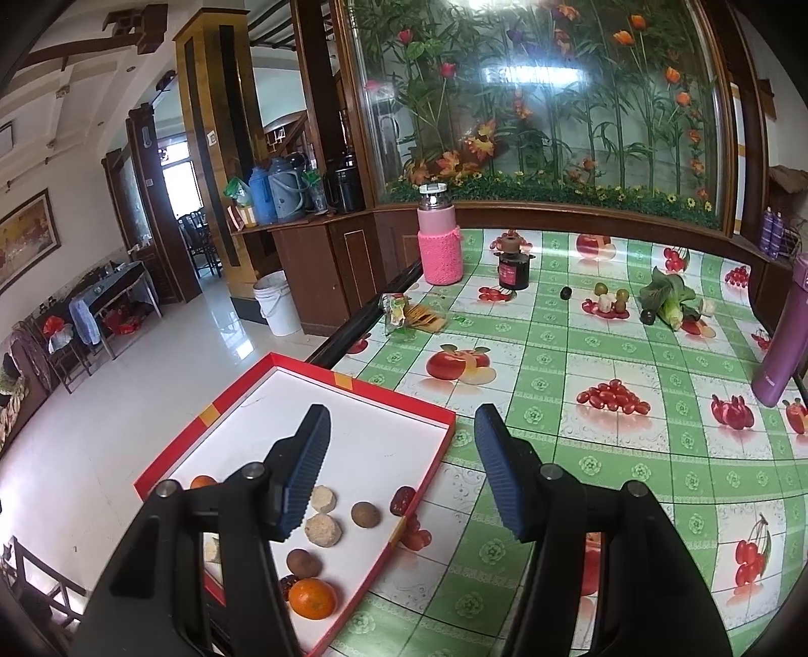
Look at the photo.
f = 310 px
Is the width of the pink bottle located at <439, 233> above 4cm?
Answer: yes
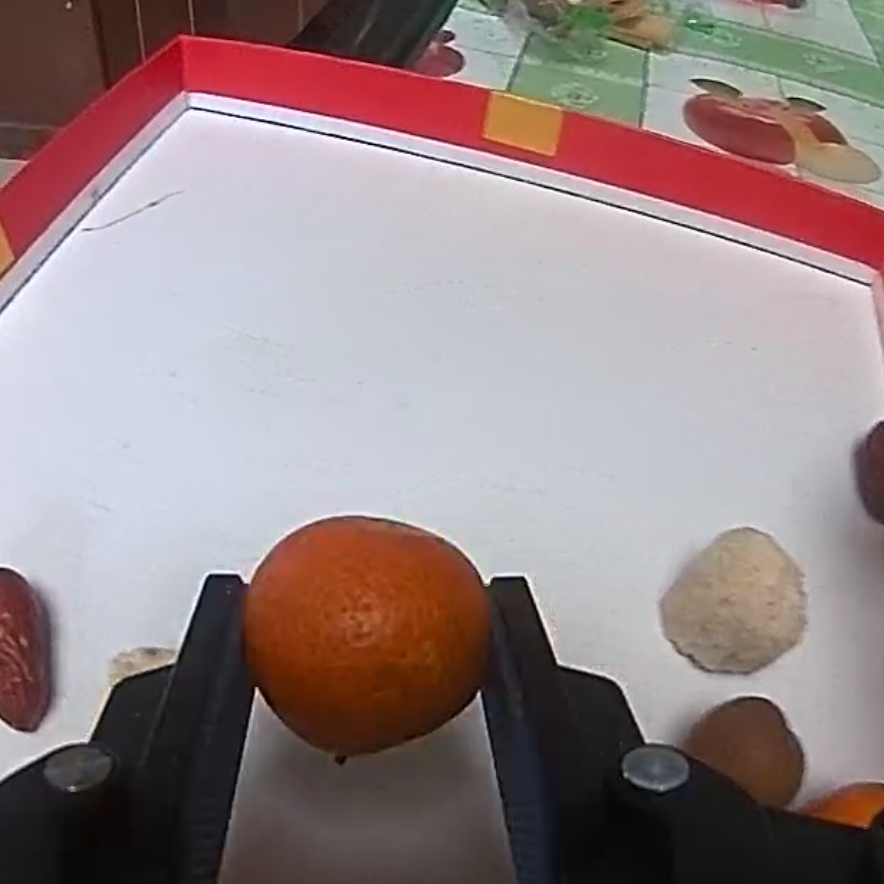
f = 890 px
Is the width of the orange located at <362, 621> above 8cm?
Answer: no
